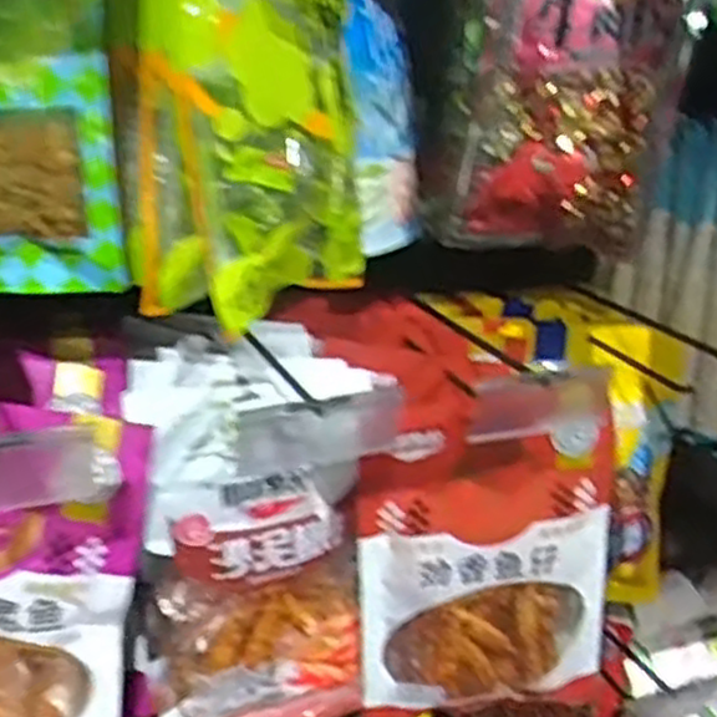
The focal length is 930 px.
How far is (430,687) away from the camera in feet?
2.33

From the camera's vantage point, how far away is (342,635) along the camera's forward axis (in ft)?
2.26

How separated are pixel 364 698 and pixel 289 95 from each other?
45.0 centimetres

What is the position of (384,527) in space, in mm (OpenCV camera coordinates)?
(18, 119, 656)

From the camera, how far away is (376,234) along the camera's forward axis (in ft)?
2.29

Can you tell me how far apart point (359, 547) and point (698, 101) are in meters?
0.51

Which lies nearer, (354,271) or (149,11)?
(149,11)

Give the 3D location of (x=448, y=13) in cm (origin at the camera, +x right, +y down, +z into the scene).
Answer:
(7.3, -27.9, 74.7)

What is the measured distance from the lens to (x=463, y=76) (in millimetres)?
751

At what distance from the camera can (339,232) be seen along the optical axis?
599 millimetres

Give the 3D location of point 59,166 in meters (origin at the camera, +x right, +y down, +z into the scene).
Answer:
(-0.164, -0.106, 0.510)

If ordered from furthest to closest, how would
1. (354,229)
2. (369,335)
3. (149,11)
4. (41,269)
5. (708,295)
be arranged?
(708,295)
(369,335)
(354,229)
(41,269)
(149,11)

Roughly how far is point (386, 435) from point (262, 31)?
0.26 meters

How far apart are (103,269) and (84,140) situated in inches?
2.88

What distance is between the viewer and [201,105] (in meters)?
0.49

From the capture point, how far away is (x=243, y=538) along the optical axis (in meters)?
0.62

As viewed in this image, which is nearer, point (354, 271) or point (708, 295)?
point (354, 271)

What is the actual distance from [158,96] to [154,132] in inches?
0.79

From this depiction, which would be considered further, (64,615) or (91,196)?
(64,615)

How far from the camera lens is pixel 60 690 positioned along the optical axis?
0.62 meters

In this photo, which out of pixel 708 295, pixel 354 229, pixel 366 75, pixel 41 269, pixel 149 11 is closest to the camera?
pixel 149 11

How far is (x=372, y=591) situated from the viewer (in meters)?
0.68
